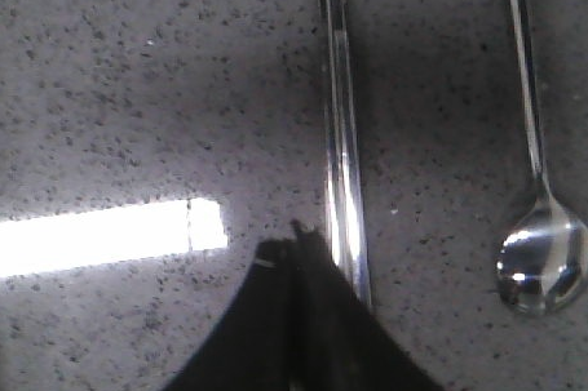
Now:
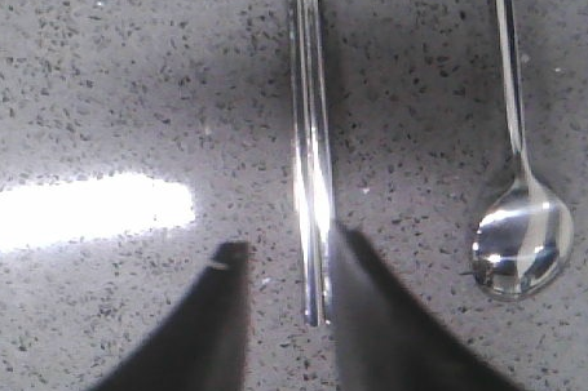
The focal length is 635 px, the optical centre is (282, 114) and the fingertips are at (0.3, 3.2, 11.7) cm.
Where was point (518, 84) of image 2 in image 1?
[538, 110]
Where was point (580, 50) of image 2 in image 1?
out of view
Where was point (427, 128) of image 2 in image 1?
[451, 152]
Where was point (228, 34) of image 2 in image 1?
[265, 68]
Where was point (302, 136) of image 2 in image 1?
[334, 161]
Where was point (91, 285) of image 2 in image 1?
[137, 300]
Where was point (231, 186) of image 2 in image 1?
[268, 207]
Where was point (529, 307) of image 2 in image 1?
[553, 324]
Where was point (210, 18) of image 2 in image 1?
[249, 54]
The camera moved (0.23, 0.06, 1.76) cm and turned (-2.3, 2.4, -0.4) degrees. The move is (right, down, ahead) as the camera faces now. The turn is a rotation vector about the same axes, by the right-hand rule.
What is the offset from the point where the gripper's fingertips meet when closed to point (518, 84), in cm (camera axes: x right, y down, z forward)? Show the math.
In image 1: (538, 110)
Lens distortion: small, but the point shifts too little to triangulate reliably
Depth ≈ 22.3 cm
Right of the camera = (x - centre x) · depth / focal length = (518 - 282) · 22.3 / 635 = 8.3 cm
Down from the camera = (y - centre y) · depth / focal length = (84 - 114) · 22.3 / 635 = -1.1 cm
Offset = (right, down, depth) - fingertips = (8.3, -1.1, 22.3) - (0.3, 3.2, 11.7) = (8.0, -4.3, 10.6) cm
Would the fingertips close on that exact spot? no
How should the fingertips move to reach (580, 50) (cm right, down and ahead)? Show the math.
In image 1: out of view, so can't triangulate
Depth ≈ 22.5 cm
Right of the camera = (x - centre x) · depth / focal length = (580 - 282) · 22.5 / 635 = 10.6 cm
Down from the camera = (y - centre y) · depth / focal length = (50 - 114) · 22.5 / 635 = -2.3 cm
Offset = (right, down, depth) - fingertips = (10.6, -2.3, 22.5) - (0.3, 3.2, 11.7) = (10.3, -5.5, 10.8) cm
Would the fingertips close on that exact spot? no
